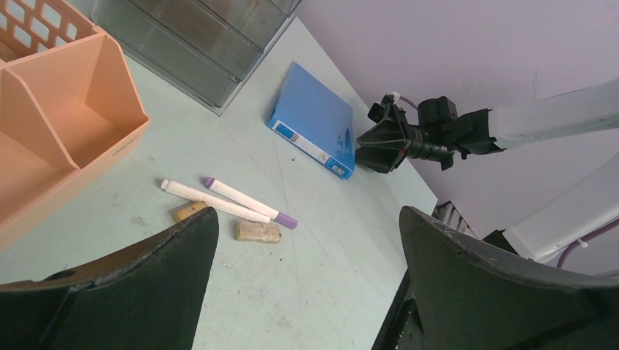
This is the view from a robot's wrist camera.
Would you say the small brown block at (252, 232) is less than 10 in from the gripper's fingertips?
A) Yes B) No
-> A)
Where does the thin blue cover at (312, 114) sit laterally compared with the fingertips?
-> right 0.2 in
How far in front of the end effector tip, along its axis, is the thin blue cover at (312, 114)?
A) 29.5 in B) 13.6 in
-> B)
